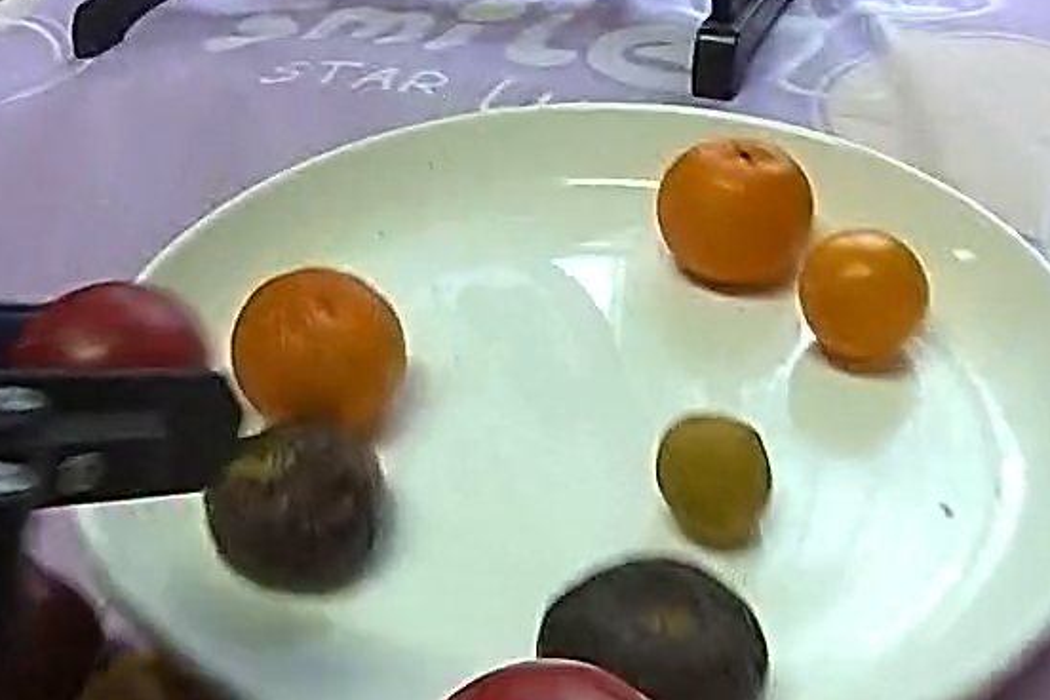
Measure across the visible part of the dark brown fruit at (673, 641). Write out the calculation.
Physical size ≈ 4.0 cm
Endpoints: (575, 586), (761, 691)
Size in pixels = √((761 − 575)² + (691 − 586)²) = 214 px
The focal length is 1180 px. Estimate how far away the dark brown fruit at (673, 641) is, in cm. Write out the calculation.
Depth = focal length × physical size ÷ size in pixels = 1180 × 4.0 ÷ 214 = 22.1 cm
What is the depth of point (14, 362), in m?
0.165
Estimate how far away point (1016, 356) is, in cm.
29.0
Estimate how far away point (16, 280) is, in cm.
38.6
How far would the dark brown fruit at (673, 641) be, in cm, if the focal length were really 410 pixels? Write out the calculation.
Depth = focal length × physical size ÷ size in pixels = 410 × 4.0 ÷ 214 = 7.7 cm
